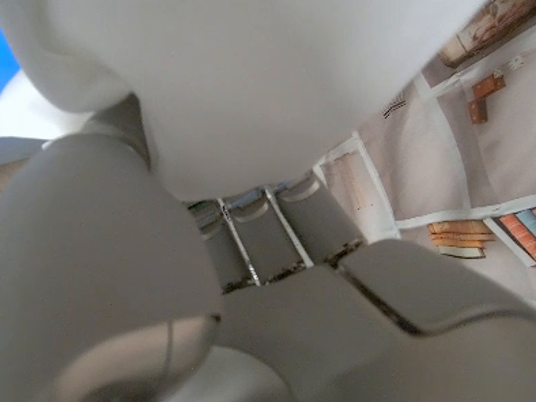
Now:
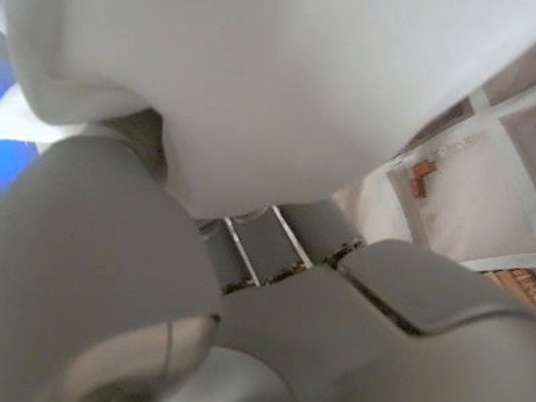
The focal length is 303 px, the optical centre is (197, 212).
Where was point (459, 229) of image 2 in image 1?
[528, 157]
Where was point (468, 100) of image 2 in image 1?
out of view
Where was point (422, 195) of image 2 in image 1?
[482, 120]
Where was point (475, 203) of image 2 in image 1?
out of view
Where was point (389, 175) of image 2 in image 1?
[441, 99]
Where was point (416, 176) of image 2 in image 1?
[477, 97]
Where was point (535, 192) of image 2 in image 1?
out of view
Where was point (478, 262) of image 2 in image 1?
out of view
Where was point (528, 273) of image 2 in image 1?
out of view
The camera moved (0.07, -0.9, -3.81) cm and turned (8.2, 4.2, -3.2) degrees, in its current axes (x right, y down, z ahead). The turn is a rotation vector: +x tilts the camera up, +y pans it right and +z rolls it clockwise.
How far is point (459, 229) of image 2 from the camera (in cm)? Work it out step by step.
Same point in image 1: (528, 157)
Lens distortion: small
Corrected for the turn = (528, 157) rotated by (-8.2, -4.2, 3.2) degrees = (481, 220)
Parallax in x = 481 - 459 = 22 px
Pixels from centre = 481 - 197 = 284 px
Depth = (focal length · move right - pixels from centre · move ahead) / parallax = (303 · 0.07 - 284 · (-3.81)) / 22 = (21.21 - (-1082.04)) / 22 = 1103.25 / 22 = 50.1 cm
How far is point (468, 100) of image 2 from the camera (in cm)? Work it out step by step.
Same point in image 1: out of view, so can't triangulate
Depth by eye ≈ 44.2 cm
